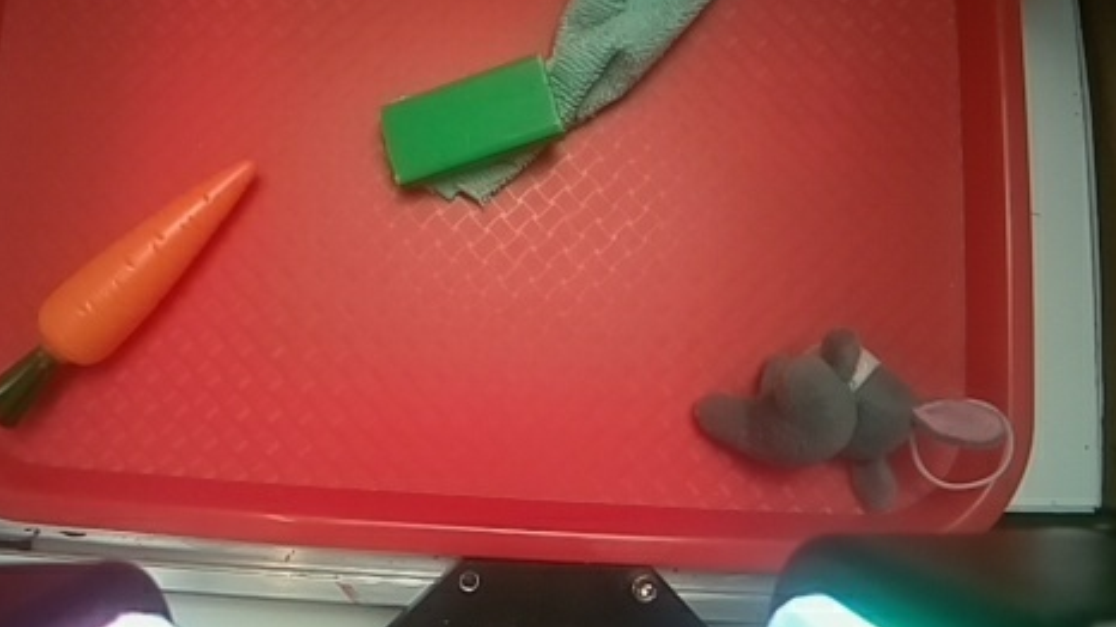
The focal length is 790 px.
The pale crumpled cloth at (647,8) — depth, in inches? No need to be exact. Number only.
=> 12
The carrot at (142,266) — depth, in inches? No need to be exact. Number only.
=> 11
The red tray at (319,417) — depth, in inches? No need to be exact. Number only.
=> 12
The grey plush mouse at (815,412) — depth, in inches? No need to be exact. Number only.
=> 11
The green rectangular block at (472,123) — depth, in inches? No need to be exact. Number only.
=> 11
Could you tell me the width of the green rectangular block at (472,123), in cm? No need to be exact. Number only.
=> 3
